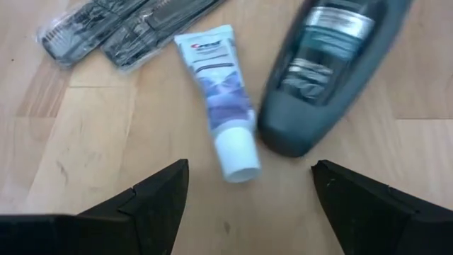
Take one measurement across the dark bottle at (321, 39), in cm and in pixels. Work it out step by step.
Real size ≈ 2.4 cm
Edge pixels: (304, 28), (353, 59)
Size in the image = sqrt((353 - 304)^2 + (59 - 28)^2) = 58 px
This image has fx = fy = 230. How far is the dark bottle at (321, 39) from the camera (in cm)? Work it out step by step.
Distance = focal length * real size / size in the image = 230 * 2.4 / 58 = 9.5 cm
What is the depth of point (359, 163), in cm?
10.5
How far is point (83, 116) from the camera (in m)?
0.128
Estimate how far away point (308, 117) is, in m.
0.096
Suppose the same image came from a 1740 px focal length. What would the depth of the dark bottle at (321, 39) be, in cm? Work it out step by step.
Distance = focal length * real size / size in the image = 1740 * 2.4 / 58 = 72.0 cm
